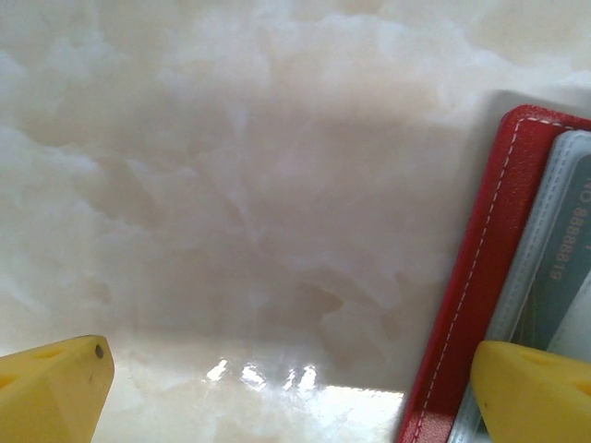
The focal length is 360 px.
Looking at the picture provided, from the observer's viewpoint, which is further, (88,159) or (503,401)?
(88,159)

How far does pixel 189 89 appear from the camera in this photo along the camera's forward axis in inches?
3.94

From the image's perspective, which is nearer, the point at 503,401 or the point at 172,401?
the point at 503,401

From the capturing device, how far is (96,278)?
0.109m

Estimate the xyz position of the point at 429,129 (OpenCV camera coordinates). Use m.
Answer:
(0.037, -0.025, 0.095)

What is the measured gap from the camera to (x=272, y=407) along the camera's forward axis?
10.8 cm

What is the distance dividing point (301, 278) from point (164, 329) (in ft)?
0.146

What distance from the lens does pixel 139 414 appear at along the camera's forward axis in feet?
0.371

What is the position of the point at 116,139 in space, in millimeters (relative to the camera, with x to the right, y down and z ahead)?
(-50, -24, 104)

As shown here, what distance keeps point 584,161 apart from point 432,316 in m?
0.053

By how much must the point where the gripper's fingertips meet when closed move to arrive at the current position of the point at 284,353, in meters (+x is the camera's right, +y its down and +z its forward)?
(-0.002, 0.003, 0.012)

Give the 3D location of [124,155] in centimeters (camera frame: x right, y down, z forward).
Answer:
(-4.8, -2.0, 10.4)

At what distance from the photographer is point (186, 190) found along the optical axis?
10.3 centimetres

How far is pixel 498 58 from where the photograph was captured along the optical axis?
0.092 m

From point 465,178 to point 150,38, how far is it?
0.094 meters

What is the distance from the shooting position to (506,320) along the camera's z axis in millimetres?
94

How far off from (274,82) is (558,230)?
0.264 ft

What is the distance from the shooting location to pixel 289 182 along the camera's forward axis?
10.0 centimetres

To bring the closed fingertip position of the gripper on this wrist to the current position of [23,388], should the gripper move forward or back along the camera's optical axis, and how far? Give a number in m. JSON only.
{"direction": "back", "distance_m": 0.029}

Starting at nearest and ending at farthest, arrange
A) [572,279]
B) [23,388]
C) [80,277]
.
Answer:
1. [23,388]
2. [572,279]
3. [80,277]

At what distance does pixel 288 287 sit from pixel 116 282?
0.170ft

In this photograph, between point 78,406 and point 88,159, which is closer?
point 78,406

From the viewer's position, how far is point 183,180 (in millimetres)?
103

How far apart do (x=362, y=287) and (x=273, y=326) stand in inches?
1.10

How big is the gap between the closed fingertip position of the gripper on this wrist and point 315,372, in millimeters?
17

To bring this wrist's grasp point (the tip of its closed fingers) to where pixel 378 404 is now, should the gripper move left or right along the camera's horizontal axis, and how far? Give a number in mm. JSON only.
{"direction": "right", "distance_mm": 25}

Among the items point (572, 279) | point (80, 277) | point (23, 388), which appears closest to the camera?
point (23, 388)
